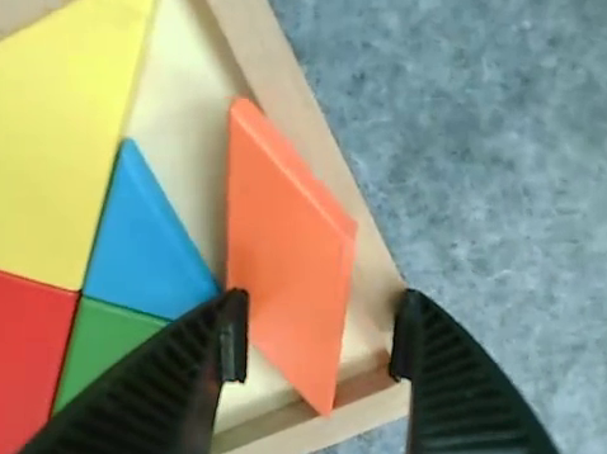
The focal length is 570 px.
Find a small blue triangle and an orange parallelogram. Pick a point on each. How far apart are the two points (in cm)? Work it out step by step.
Small blue triangle: pixel (149, 246), depth: about 11.7 cm
Orange parallelogram: pixel (290, 251), depth: about 11.6 cm
Offset across the image: about 2.9 cm
Depth offset = 11.7 - 11.6 = 0.1 cm
Total distance = sqrt(offset across the image^2 + depth offset^2) = sqrt(2.9^2 + 0.1^2) = 2.9 cm
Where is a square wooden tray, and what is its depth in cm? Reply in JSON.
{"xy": [266, 42], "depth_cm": 10.4}
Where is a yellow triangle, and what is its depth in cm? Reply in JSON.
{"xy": [17, 136], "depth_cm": 10.7}
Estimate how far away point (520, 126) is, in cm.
11.8
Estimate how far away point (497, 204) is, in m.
0.124
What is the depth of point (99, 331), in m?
0.122
